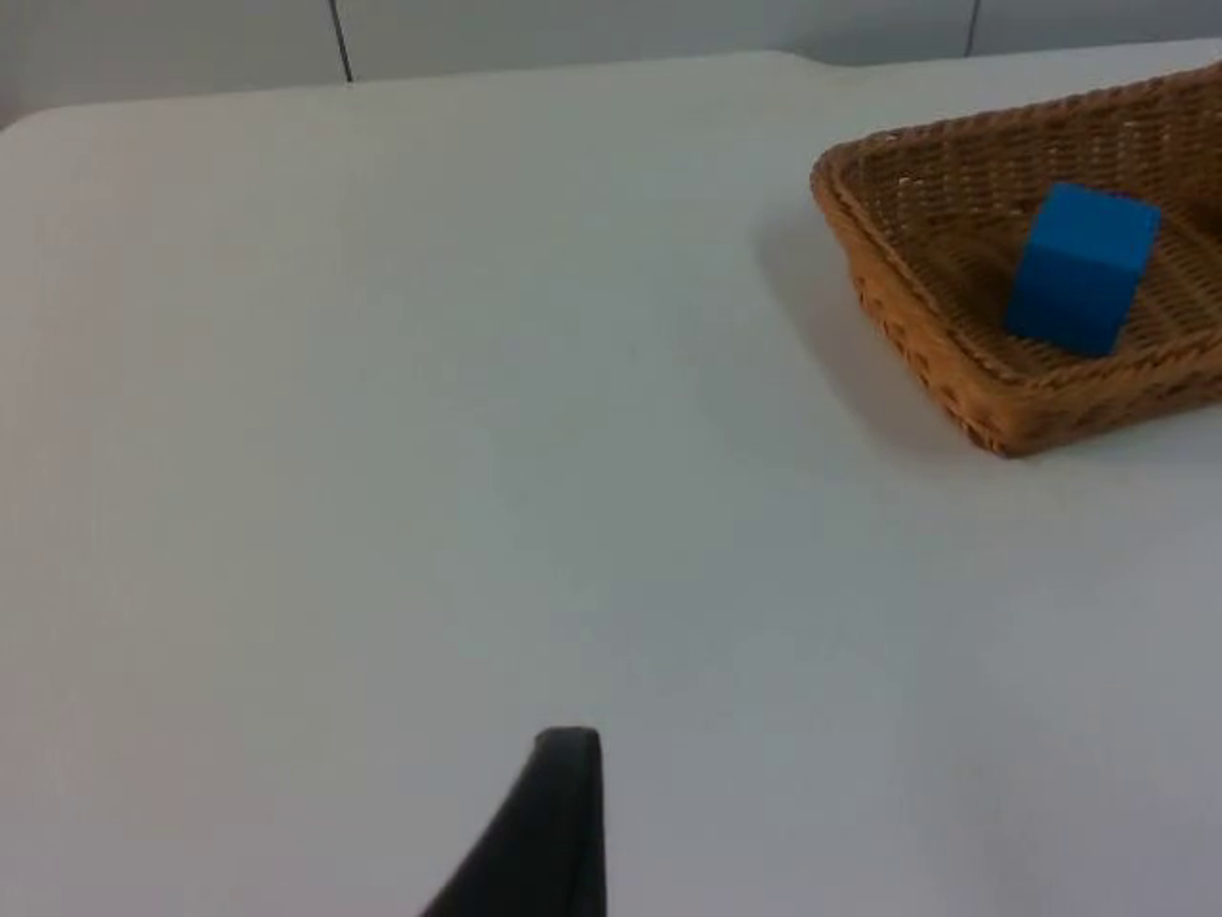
Prompt: What's your best estimate of how long the blue cube at <1093, 237> is?
Options: 0.3 in | 0.6 in | 2.7 in | 1.3 in
Response: 2.7 in

Prompt: I'd like the distance from the camera to the blue cube at <1093, 237>.
Options: 20.2 in | 42.5 in | 188.6 in | 89.5 in
Response: 20.2 in

Prompt: Tell me the distance between the basket at <930, 205> and the blue cube at <1093, 237>.
Options: 3.9 in | 6.8 in | 2.3 in
Response: 3.9 in

